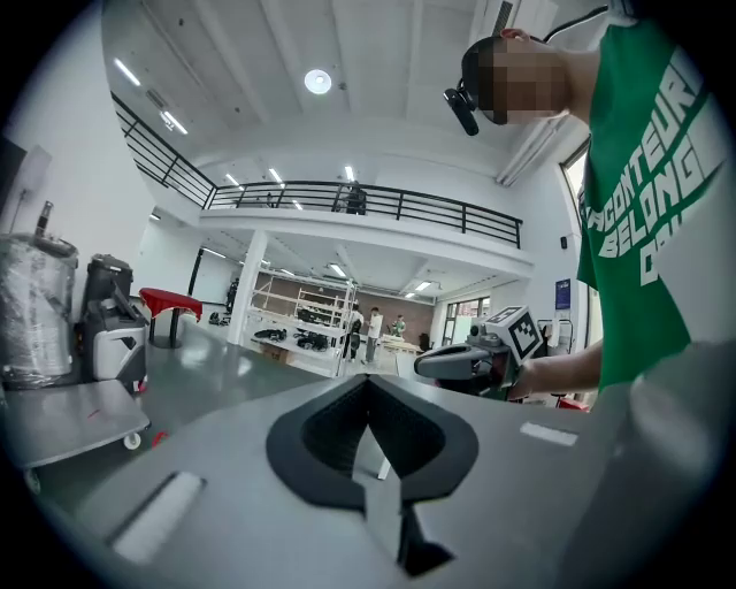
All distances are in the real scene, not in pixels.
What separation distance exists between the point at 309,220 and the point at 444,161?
10.736 ft

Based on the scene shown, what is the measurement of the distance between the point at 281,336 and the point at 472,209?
4.50 m

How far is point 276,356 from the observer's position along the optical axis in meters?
2.92

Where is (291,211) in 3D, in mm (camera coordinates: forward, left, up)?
(3038, 1458, 1495)

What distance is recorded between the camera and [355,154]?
14.215 ft

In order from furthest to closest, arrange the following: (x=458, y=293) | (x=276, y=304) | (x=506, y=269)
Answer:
(x=276, y=304)
(x=458, y=293)
(x=506, y=269)

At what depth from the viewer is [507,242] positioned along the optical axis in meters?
2.95

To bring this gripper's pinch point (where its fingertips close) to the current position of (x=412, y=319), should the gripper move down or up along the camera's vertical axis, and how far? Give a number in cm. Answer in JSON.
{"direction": "down", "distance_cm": 125.6}

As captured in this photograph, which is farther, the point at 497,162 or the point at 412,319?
the point at 412,319

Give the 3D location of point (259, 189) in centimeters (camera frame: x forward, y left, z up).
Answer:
(370.4, 277.6, 256.2)

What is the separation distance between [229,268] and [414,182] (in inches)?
306.17

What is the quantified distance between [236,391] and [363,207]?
3.52 metres

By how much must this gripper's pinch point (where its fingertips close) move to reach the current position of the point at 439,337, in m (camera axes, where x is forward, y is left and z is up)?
(6.650, -2.970, -1.960)

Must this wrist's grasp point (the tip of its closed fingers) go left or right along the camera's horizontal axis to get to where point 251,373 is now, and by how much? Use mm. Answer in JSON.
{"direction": "left", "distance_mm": 1630}

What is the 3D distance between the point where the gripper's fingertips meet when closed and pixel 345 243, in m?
3.23

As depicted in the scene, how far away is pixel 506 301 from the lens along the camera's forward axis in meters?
3.17

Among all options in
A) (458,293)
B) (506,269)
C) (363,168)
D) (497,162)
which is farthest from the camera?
(458,293)

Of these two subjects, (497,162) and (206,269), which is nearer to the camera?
(497,162)

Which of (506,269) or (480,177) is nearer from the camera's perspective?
(506,269)

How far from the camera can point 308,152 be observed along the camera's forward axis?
4.04m

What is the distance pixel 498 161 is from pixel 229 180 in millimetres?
9691

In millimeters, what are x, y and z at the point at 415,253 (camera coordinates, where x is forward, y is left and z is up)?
(2896, -822, 604)

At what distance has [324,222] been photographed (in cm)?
298.8

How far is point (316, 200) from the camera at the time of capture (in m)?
3.60

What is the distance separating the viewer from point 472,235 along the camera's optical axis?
301.8 cm

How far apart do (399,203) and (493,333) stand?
3381 millimetres

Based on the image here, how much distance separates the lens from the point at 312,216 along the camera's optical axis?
2.97 metres
